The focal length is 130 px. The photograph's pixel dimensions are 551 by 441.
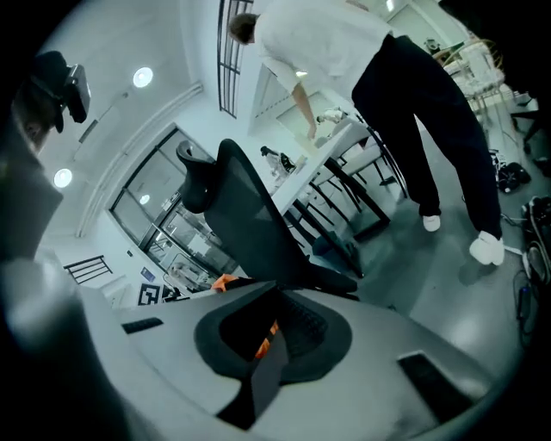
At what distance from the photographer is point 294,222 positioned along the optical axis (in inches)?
40.31

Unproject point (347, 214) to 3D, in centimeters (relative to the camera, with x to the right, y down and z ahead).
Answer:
(78.4, -3.8, 132.3)

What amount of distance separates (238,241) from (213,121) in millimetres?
4363

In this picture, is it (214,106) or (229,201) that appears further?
(214,106)

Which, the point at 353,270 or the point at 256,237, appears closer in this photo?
the point at 256,237

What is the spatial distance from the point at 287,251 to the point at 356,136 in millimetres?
1293

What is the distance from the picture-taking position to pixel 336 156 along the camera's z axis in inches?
47.18

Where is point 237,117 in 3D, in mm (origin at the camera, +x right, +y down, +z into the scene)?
(-1078, -2777, 2958)

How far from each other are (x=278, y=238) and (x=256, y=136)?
4121 mm

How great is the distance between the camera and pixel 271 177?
3663 mm

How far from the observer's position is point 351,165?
1004mm

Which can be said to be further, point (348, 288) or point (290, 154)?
point (290, 154)

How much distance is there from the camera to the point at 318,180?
5.018 ft

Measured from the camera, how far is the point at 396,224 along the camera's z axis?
752 millimetres

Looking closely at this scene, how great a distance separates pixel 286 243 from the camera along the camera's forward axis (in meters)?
0.301

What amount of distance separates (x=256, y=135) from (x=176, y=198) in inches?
116.11

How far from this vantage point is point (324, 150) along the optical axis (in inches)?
25.35

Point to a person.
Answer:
(405,77)
